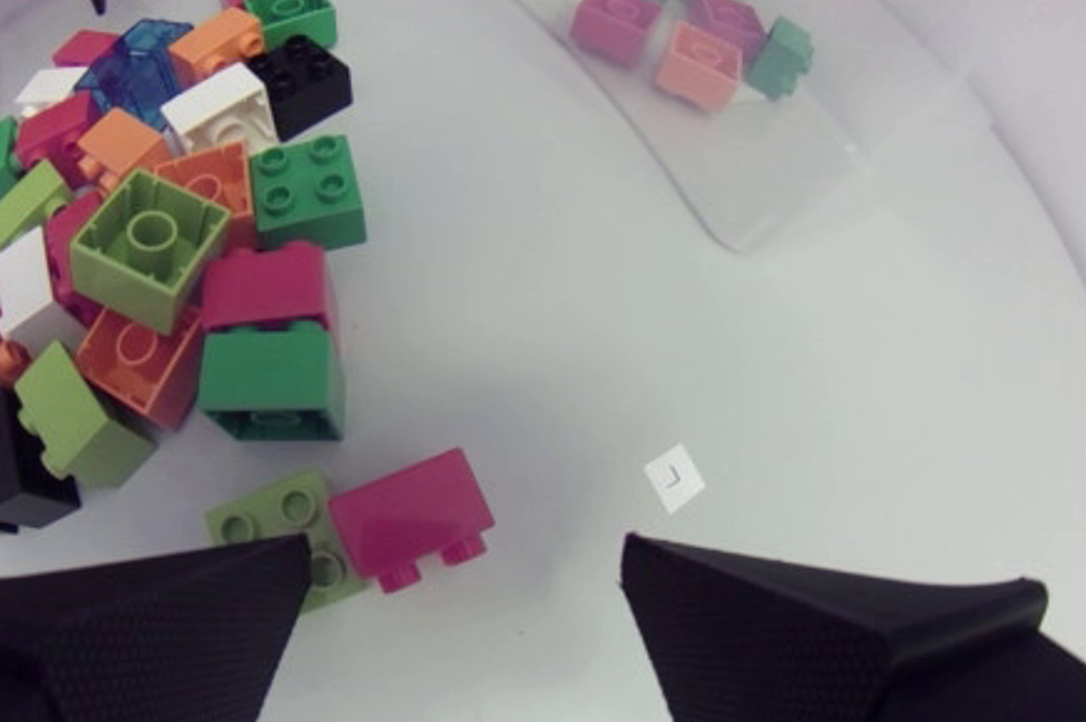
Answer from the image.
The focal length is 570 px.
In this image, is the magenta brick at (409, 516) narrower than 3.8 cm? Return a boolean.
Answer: true
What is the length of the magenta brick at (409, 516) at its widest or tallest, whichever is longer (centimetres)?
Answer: about 3.3 cm
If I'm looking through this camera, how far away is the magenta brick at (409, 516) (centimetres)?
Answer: about 12.4 cm
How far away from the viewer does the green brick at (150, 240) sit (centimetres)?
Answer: about 12.5 cm
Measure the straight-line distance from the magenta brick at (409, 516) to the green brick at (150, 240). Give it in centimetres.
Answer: about 9.7 cm
